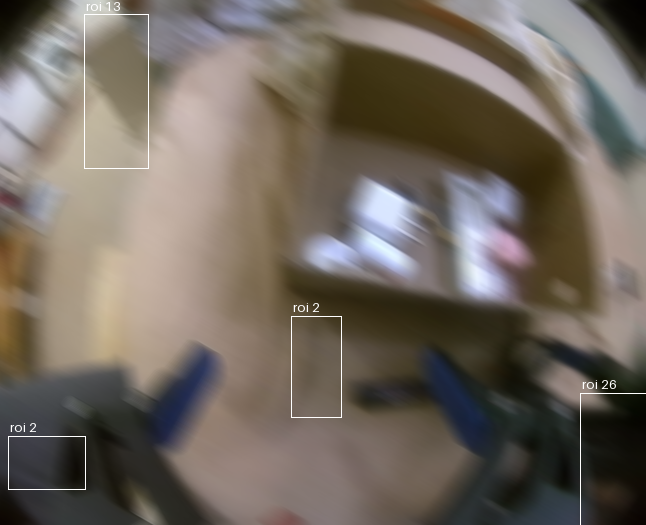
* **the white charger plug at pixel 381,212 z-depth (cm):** 18.7
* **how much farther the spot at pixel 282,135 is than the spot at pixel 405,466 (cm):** 5.5
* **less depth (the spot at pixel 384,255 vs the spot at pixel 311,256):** spot at pixel 311,256
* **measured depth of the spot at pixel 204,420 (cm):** 16.5
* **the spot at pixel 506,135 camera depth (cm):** 17.4
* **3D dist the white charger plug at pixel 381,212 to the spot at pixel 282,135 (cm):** 13.1
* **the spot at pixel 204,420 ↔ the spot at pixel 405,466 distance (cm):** 18.2
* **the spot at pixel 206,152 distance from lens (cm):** 21.5
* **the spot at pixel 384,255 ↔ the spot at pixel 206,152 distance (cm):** 20.1
